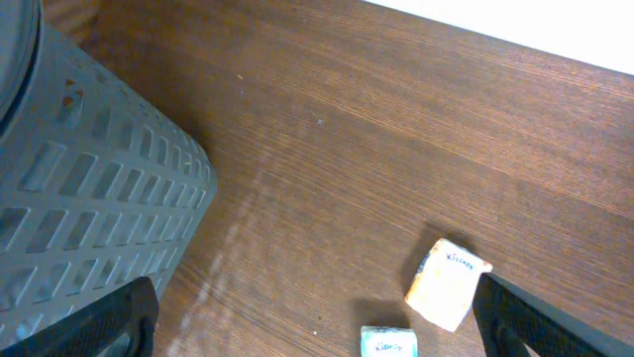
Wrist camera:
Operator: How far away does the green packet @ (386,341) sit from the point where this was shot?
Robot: 314 millimetres
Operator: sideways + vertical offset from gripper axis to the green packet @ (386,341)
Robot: 69 millimetres to the right; 209 millimetres down
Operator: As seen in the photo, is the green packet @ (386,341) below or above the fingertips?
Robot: below
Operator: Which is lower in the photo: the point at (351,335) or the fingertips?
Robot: the point at (351,335)
